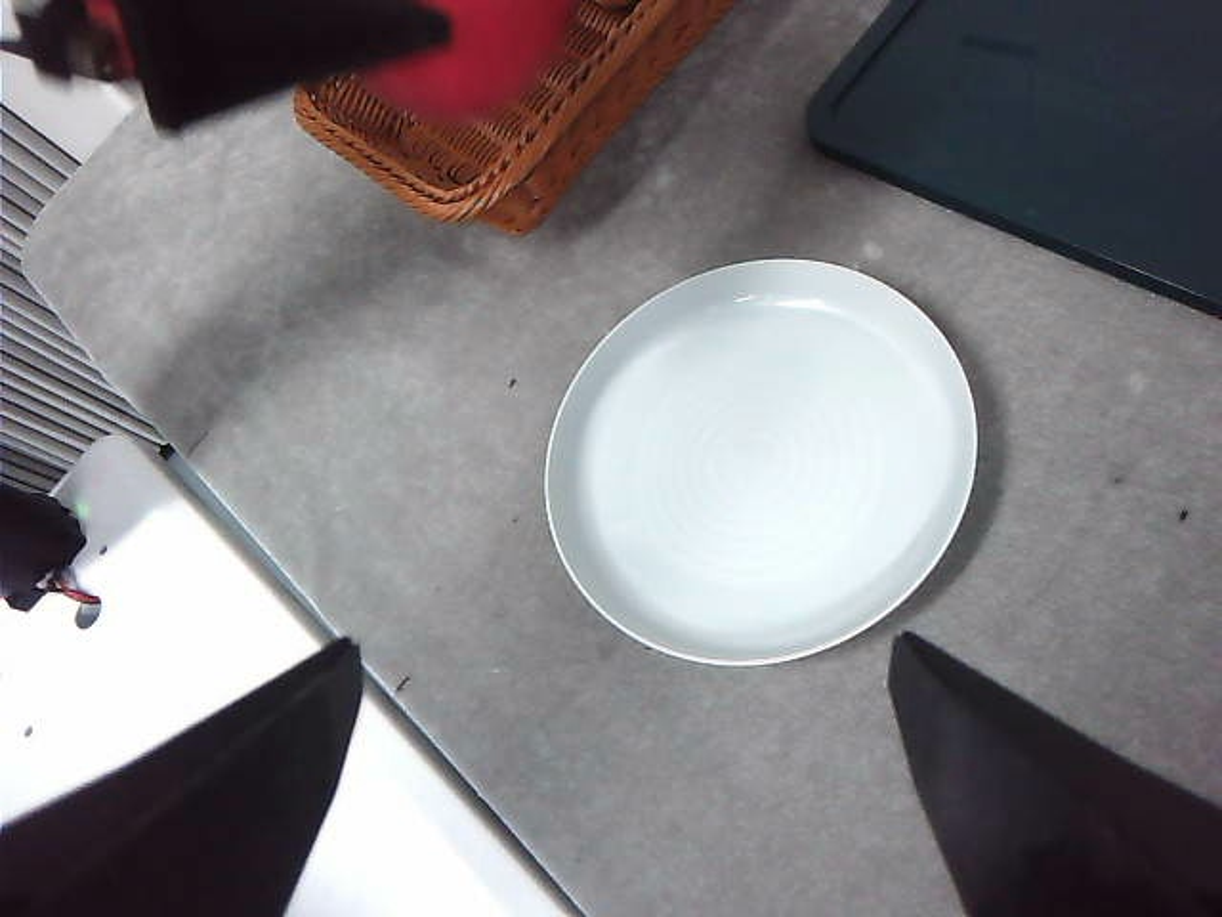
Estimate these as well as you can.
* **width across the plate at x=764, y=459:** 184 mm.
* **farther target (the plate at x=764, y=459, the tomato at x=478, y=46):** The plate.
